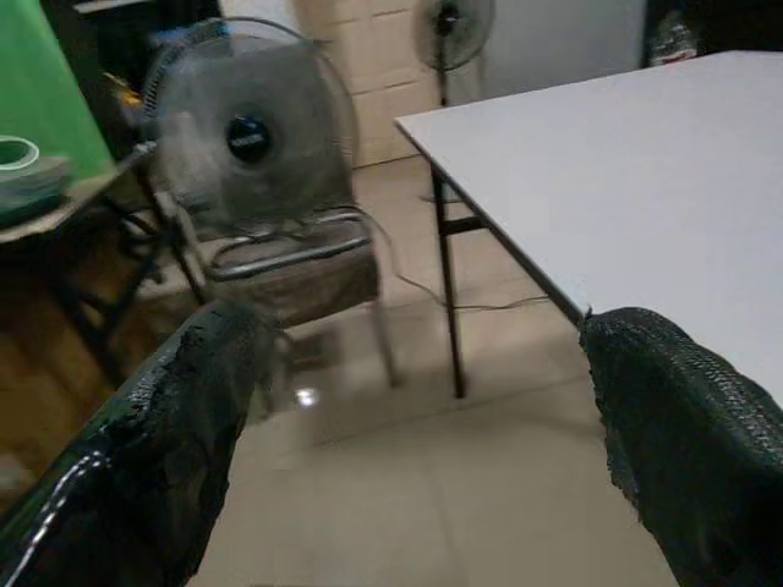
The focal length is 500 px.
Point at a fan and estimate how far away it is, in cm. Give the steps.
Position in the image: (248, 109)
Endpoints: (146, 132), (353, 113)
Span in pixels = √((353 − 146)² + (132 − 113)²) = 208 px
Real span ≈ 41.1 cm
Distance = focal length × real span ÷ span in pixels = 500 × 41.1 ÷ 208 = 98.8 cm
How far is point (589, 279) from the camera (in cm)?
32.5
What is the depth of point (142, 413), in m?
0.062
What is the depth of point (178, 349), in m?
0.073
